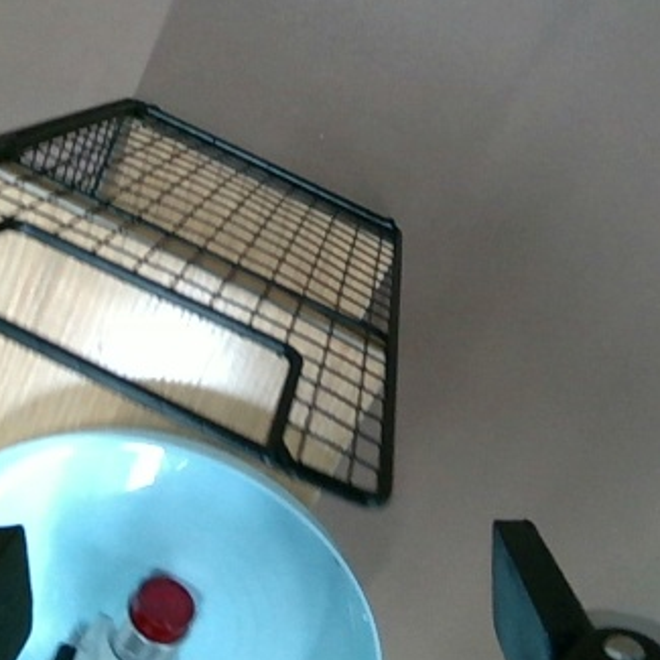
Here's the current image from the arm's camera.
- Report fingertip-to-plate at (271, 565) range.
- roughly 13.3 cm
